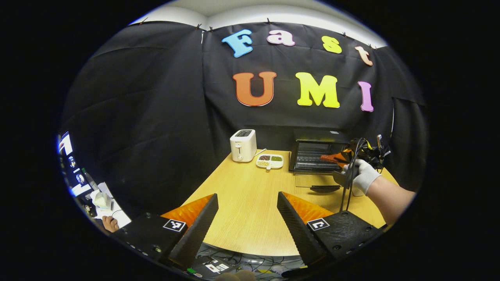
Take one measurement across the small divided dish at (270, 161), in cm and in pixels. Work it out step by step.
Physical size ≈ 15.1 cm
Edge pixels: (256, 161), (283, 161)
Size in pixels = 283 − 256 = 27 px
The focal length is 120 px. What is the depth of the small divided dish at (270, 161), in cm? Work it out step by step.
Depth = focal length × physical size ÷ size in pixels = 120 × 15.1 ÷ 27 = 67.1 cm
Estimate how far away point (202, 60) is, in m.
0.691
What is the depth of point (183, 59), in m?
0.563
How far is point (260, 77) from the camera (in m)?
0.757
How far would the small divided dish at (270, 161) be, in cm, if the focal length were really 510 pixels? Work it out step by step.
Depth = focal length × physical size ÷ size in pixels = 510 × 15.1 ÷ 27 = 285.2 cm
